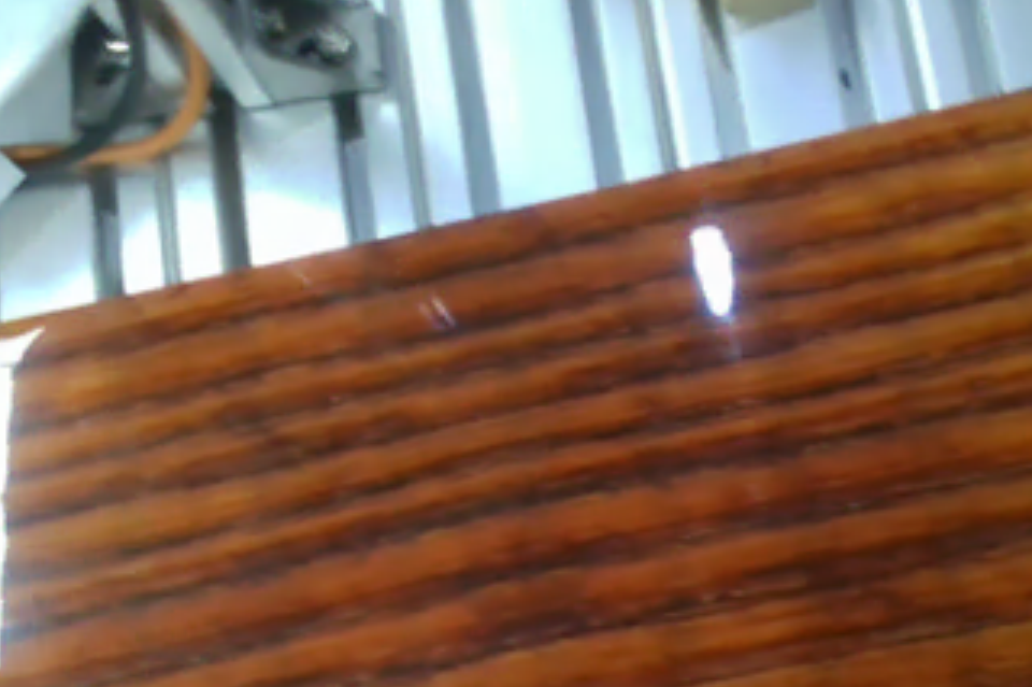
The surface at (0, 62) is 48 mm above the tabletop.
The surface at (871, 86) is 0 mm above the tabletop.
